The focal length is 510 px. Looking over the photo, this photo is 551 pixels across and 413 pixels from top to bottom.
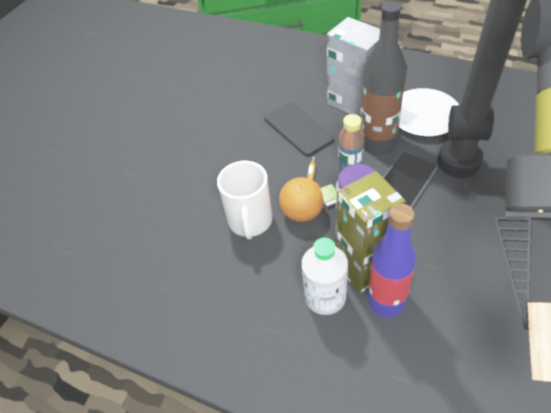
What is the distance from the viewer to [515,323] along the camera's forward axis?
0.783 metres

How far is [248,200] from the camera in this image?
2.792 feet

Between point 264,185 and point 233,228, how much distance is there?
4.61 inches

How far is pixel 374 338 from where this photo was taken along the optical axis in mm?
787

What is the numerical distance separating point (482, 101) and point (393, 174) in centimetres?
21.5

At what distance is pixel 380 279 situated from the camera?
73.2 centimetres

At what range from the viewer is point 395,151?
40.49 inches

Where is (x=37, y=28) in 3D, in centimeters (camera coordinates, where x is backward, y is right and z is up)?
(-144.0, -67.0, 50.0)

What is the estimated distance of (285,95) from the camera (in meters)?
1.168

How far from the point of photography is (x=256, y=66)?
4.083 feet

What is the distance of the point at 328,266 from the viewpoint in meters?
0.734

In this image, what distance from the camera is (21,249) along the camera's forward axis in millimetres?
954

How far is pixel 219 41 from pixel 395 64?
0.603m

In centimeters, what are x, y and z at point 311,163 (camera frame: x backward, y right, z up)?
(-101.5, 7.1, 8.7)

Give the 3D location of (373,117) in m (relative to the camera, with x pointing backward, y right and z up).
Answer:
(-0.956, 0.184, 0.167)

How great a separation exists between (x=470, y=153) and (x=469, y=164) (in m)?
0.021

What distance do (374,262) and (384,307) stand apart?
10.4 cm
